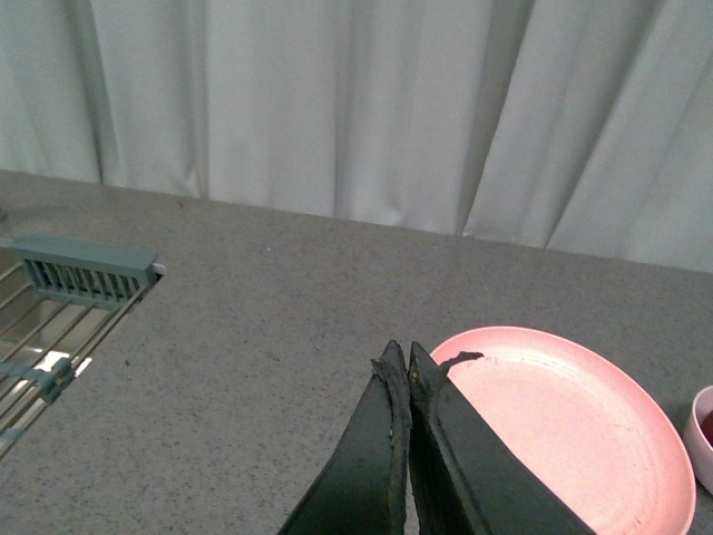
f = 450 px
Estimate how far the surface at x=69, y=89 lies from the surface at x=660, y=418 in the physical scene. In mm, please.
Just about 838 millimetres.
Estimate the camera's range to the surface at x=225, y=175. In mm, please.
I'd say 686 millimetres.
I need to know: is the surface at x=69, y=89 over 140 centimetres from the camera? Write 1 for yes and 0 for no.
0
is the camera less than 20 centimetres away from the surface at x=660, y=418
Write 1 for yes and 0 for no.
0
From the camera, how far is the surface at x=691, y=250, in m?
0.631 metres.
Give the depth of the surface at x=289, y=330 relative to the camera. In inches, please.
About 19.1 inches.
